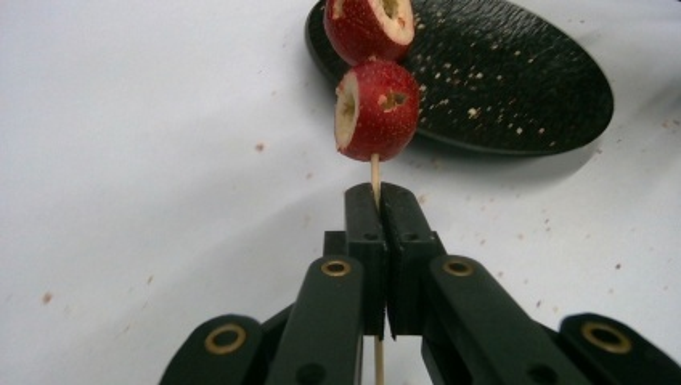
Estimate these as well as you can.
What's the camera's distance to the spot at pixel 158,177? In m, please. Return JSON.
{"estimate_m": 0.167}
What's the camera's distance to the spot at pixel 516,28? In m, please. Return JSON.
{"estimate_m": 0.282}
What's the camera's distance to the spot at pixel 444,105? In m, please. Return JSON.
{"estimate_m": 0.215}
What's the camera's distance to the spot at pixel 595,287? In m, please. Return JSON.
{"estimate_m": 0.160}
